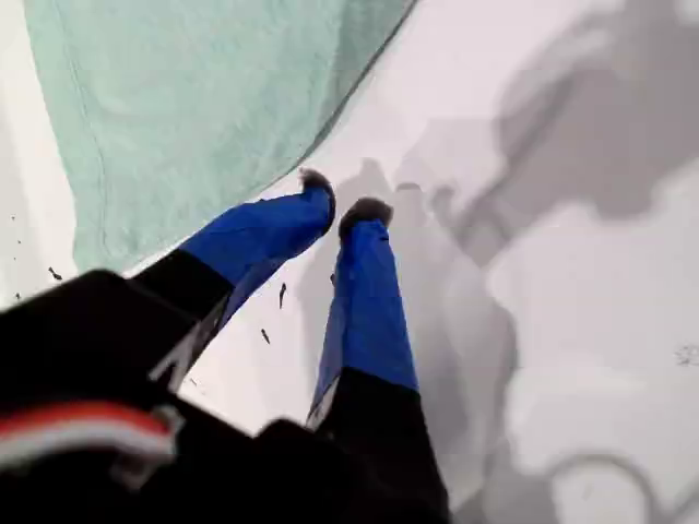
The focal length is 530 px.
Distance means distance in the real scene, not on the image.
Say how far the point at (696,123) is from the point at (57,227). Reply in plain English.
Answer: They're about 299 mm apart.
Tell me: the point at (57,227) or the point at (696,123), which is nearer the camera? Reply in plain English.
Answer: Should be the point at (696,123).
